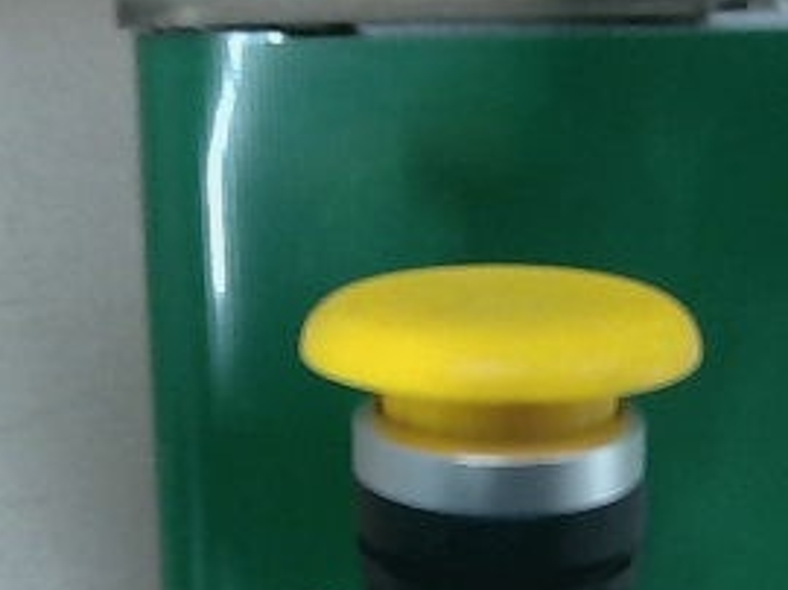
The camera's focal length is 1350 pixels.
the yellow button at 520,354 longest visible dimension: 0.042 metres
